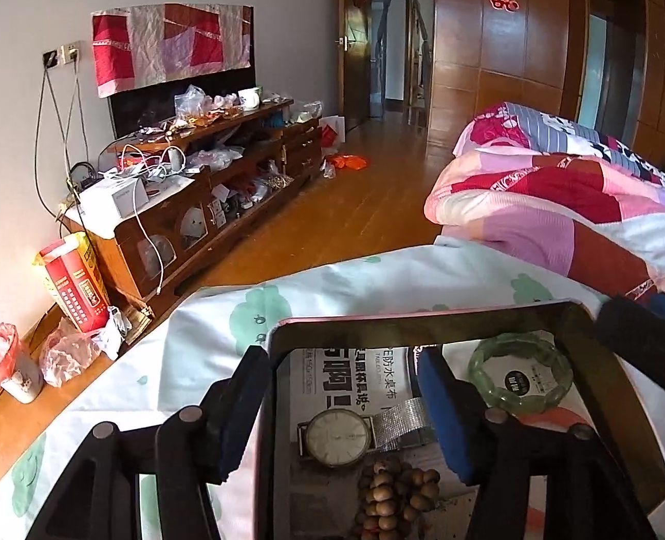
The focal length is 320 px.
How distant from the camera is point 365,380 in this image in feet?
0.573

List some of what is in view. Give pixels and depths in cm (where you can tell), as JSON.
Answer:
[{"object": "dark-rimmed tray", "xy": [420, 320], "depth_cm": 16.5}, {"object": "silver wristwatch", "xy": [338, 437], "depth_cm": 14.0}, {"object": "wooden ledge", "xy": [4, 409]}, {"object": "cluttered wooden cabinet", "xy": [215, 194], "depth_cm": 125.1}, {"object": "green bangle", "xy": [520, 373]}]

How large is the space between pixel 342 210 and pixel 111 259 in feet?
3.737

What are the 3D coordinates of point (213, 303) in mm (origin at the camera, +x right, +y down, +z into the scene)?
(-88, 25, 220)

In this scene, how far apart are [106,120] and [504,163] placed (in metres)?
1.423

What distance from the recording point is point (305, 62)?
2.068 metres

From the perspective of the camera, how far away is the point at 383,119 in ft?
11.877

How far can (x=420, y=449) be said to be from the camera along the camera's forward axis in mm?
141

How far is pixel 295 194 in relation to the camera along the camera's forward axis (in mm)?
1784

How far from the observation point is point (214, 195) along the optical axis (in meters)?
1.241

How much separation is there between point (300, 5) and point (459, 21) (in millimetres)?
1350

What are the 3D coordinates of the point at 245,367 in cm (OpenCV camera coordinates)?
(-2.9, 3.3, 10.0)

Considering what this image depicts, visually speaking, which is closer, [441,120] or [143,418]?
[143,418]

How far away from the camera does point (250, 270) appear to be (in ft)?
4.083

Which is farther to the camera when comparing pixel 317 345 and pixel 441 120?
pixel 441 120

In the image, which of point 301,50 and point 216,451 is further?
point 301,50

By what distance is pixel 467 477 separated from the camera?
5.9 centimetres

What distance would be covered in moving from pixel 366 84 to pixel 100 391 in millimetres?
3741
